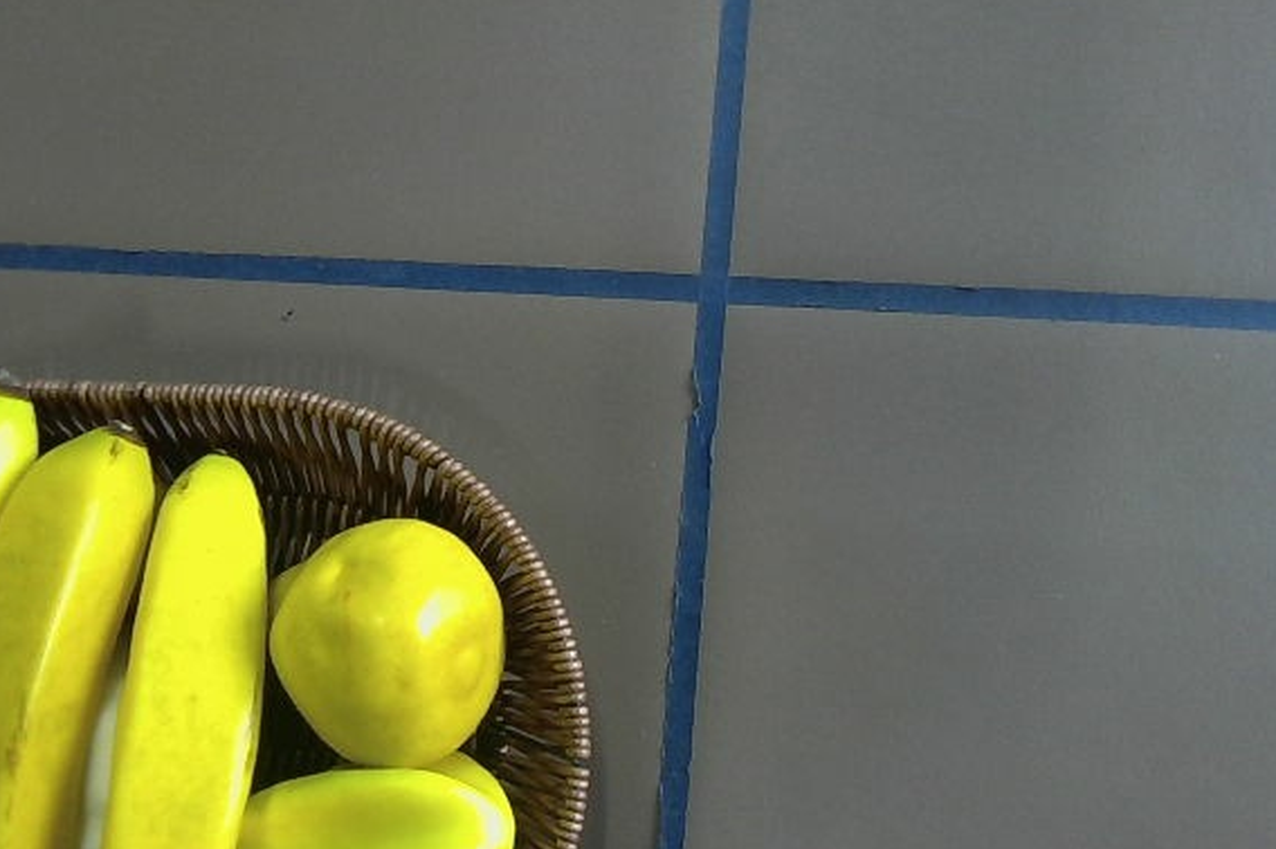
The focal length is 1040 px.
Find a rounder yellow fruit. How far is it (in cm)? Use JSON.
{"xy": [389, 641], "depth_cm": 29.4}
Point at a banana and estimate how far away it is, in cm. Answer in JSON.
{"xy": [189, 710], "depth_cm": 29.4}
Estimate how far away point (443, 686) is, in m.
0.30
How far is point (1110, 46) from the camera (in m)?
0.36
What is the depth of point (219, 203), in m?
0.40
